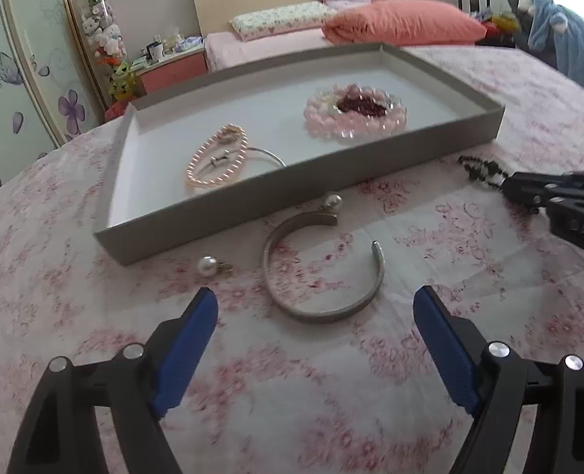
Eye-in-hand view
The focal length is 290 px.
Q1. How far does point <186, 97> lie from the point of view of this shot? Round it. Spell it out.
A1. twenty-nine centimetres

Q2. Do you think point <109, 98> or point <397, 93> is closer to the camera?
A2. point <397, 93>

Q3. how far between point <186, 97> and point <109, 98>
Round it. Spell it out.
A3. two hundred five centimetres

Q4. Camera distance of point <270, 446>? Round it. Spell it out.
A4. eleven centimetres

Q5. At what distance from the camera does point <306, 47> appear? Round it. Spell it out.
A5. one hundred twenty-five centimetres

Q6. Compare the depth of point <562, 156> and point <381, 69>; which is closer to the camera?
A6. point <562, 156>

Q7. Length of the straight line joining point <381, 69> and point <562, 156>? Round it. Spell it out.
A7. twenty-four centimetres

